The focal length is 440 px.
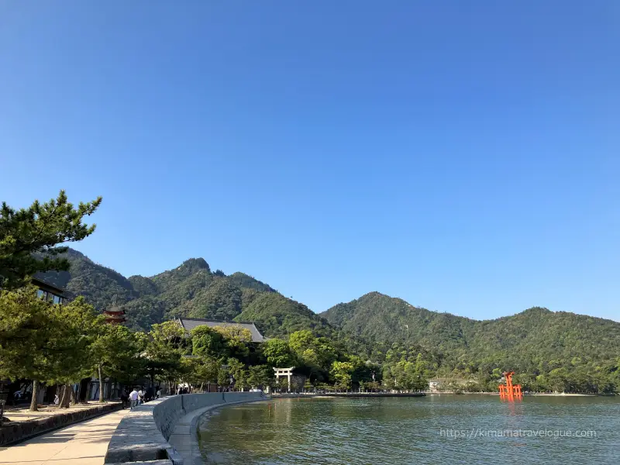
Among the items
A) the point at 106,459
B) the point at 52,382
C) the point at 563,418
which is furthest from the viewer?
the point at 563,418

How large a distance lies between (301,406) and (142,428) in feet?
146

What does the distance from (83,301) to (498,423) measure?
35278 mm

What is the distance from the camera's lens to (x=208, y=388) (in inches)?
2717

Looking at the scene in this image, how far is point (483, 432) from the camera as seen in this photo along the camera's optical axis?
3147 cm

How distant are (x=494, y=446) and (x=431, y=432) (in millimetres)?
6358

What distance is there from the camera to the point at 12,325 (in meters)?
13.7

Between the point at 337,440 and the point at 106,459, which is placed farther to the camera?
the point at 337,440

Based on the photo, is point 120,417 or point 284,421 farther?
point 284,421

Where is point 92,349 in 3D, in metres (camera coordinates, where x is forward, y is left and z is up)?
(27.14, 13.40, -7.19)

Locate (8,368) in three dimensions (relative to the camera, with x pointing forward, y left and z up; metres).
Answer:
(15.23, 10.44, -4.71)

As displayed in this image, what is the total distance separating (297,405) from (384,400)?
2805cm

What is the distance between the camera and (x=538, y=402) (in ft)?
256

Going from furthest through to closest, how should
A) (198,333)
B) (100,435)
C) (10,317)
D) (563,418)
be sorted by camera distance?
1. (198,333)
2. (563,418)
3. (100,435)
4. (10,317)

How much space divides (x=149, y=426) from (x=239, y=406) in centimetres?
4201

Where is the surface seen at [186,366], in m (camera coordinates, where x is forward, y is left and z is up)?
(49.59, 13.93, -15.15)

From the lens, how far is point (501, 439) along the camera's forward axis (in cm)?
2755

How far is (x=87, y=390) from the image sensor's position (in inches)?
1652

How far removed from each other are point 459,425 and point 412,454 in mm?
15997

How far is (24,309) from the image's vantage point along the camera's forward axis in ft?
47.8

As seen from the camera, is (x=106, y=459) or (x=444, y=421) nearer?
(x=106, y=459)

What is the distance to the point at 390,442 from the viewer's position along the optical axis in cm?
2547

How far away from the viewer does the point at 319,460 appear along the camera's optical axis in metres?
19.3
